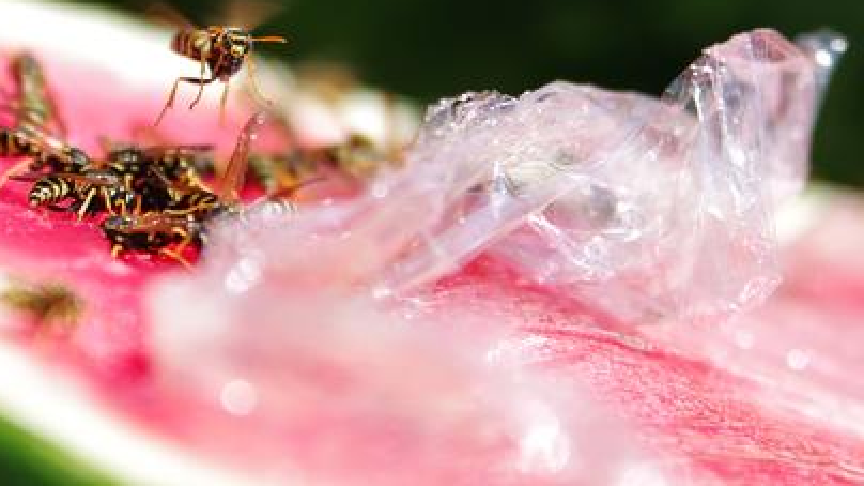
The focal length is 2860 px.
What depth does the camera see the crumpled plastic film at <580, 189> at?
About 11.9 inches

